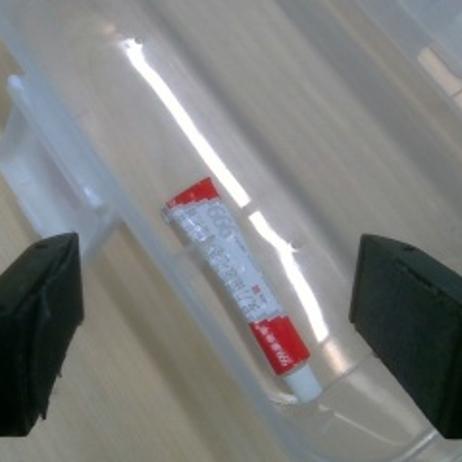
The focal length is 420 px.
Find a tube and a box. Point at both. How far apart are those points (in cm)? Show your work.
Tube: pixel (197, 210), depth ≈ 22.9 cm
Box: pixel (366, 120), depth ≈ 25.5 cm
Gap across the image ≈ 11.9 cm
Depth gap = 25.5 - 22.9 = 2.6 cm
Total distance = √(gap across the image² + depth gap²) = √(11.9² + 2.6²) = 12.2 cm
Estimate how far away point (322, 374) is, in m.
0.226
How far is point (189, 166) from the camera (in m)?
0.251
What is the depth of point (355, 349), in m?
0.229
